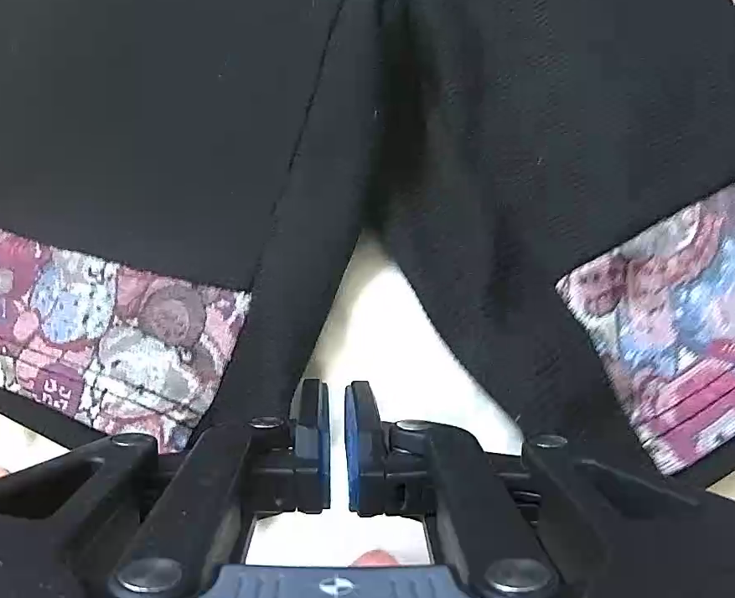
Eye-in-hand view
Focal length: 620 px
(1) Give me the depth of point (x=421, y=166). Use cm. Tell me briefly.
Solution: Approximately 21.5 cm.
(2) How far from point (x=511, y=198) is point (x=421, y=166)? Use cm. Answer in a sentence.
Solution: I get 3.4 cm.
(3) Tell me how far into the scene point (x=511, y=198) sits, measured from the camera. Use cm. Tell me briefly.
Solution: Around 21.0 cm.
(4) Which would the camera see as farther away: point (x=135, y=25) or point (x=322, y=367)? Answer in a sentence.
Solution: Point (x=135, y=25) is more distant.
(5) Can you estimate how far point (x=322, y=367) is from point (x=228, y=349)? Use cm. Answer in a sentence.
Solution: My estimate is 3.4 cm.
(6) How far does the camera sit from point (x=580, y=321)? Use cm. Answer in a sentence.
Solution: The depth is 19.3 cm.
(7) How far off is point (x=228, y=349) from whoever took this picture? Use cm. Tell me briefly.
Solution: 21.5 cm, roughly.
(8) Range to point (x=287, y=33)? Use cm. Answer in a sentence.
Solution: It's roughly 23.8 cm from the lens.
